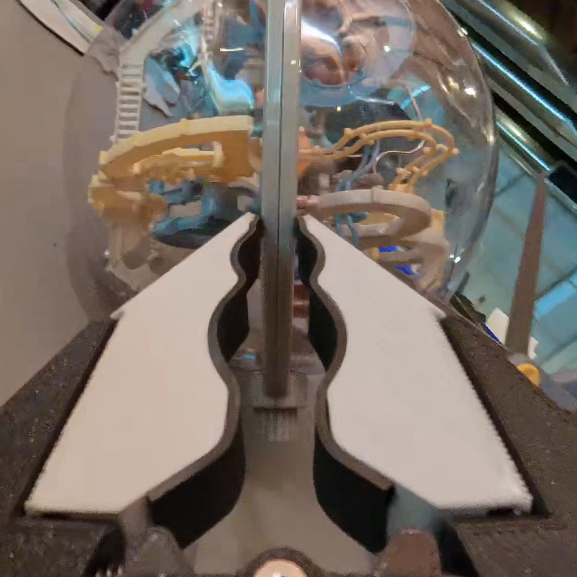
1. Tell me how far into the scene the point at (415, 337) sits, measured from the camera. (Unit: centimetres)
Maybe 9.1 centimetres.
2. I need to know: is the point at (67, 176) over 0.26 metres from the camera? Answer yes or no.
no
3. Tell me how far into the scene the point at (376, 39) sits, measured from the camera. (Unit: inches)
That's 6.1 inches.
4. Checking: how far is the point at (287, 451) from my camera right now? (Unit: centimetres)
Looks like 28.5 centimetres.
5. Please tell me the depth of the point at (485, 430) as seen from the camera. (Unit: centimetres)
Close to 7.5 centimetres.
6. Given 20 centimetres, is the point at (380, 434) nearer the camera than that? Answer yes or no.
yes
